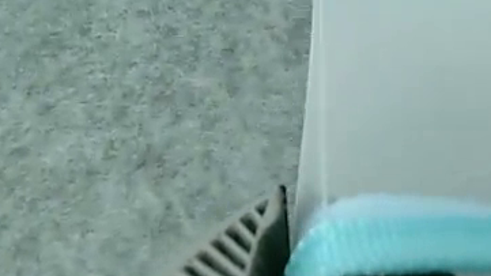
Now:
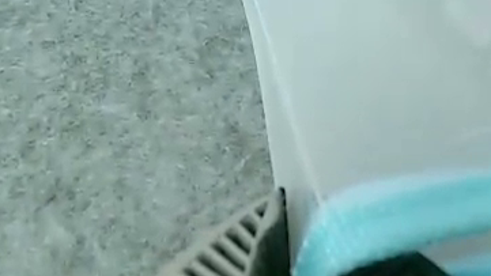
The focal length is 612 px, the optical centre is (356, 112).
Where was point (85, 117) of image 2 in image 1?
[175, 88]
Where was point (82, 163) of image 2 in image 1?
[171, 132]
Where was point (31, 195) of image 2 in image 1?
[124, 158]
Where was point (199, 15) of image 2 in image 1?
out of view
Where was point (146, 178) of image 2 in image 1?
[231, 152]
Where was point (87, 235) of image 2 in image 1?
[175, 202]
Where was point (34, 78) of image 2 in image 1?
[129, 45]
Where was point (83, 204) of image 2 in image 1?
[172, 172]
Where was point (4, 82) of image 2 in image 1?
[101, 47]
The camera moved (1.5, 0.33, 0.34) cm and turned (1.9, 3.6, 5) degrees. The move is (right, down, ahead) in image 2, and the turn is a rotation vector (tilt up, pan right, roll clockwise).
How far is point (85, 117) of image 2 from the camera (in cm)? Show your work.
In image 1: (175, 88)
Lens distortion: small
With the camera's turn undone = (175, 88) rotated by (-1.9, -3.6, -5) degrees = (132, 126)
Shift in x = 132 - 85 = 47 px
Pixels from centre = 132 - 356 = -224 px
Depth = (focal length × move right - pixels from centre × move ahead) / shift = (612 × 1.5 - (-224) × 0.34) / 47 = (918 - (-76.16)) / 47 = 994.16 / 47 = 21.2 cm
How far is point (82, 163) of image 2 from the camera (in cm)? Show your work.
In image 1: (171, 132)
Lens distortion: small
With the camera's turn undone = (171, 132) rotated by (-1.9, -3.6, -5) degrees = (131, 171)
Shift in x = 131 - 82 = 49 px
Pixels from centre = 131 - 356 = -225 px
Depth = (focal length × move right - pixels from centre × move ahead) / shift = (612 × 1.5 - (-225) × 0.34) / 49 = (918 - (-76.5)) / 49 = 994.5 / 49 = 20.3 cm
